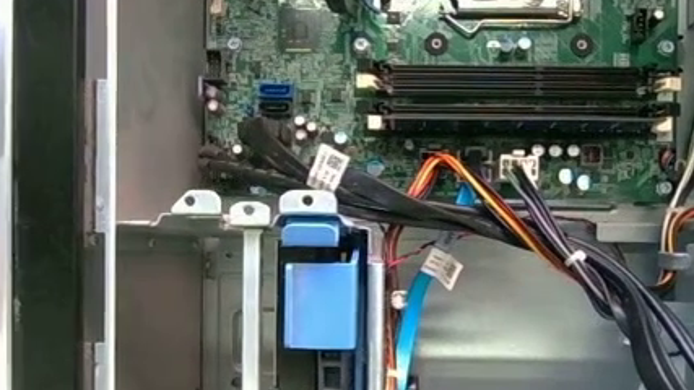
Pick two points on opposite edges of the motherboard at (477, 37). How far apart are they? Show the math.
Actual size: about 24.2 cm
Edge pixels: (207, 37), (676, 37)
Apparent size = 676 - 207 = 469 px
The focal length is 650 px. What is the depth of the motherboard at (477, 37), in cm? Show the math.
Distance from the camera = focal length * actual size / apparent size = 650 * 24.2 / 469 = 33.5 cm
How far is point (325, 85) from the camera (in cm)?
33.1
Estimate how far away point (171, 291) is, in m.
0.299
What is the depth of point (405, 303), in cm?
27.5
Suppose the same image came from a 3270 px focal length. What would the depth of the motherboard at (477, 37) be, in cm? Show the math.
Distance from the camera = focal length * actual size / apparent size = 3270 * 24.2 / 469 = 168.7 cm
